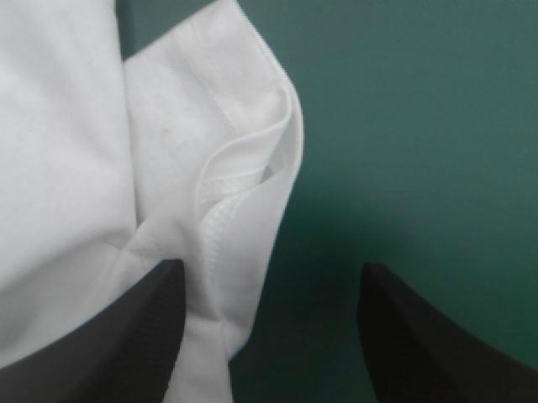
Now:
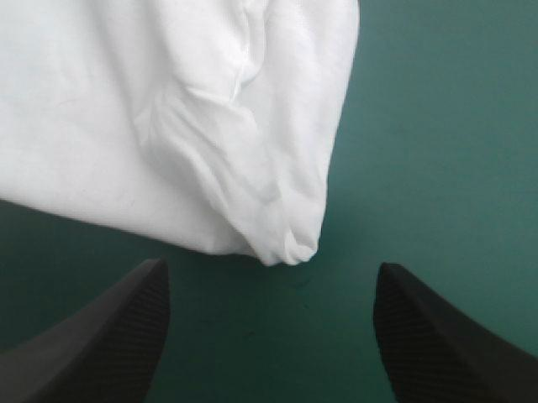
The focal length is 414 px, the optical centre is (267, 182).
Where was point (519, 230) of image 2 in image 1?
out of view
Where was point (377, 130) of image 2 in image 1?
out of view
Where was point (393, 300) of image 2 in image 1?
on the gripper
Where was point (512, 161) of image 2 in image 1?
out of view
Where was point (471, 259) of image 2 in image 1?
out of view
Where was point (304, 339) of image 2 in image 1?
out of view
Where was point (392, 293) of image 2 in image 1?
on the gripper
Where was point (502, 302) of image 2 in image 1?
out of view
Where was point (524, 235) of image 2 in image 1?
out of view
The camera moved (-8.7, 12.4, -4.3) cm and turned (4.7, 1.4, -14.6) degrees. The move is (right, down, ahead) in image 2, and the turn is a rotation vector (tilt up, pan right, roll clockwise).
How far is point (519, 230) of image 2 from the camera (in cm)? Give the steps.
In image 1: out of view, so can't triangulate
Depth by eye ≈ 18.2 cm
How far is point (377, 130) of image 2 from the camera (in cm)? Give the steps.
In image 1: out of view, so can't triangulate
Depth by eye ≈ 17.8 cm
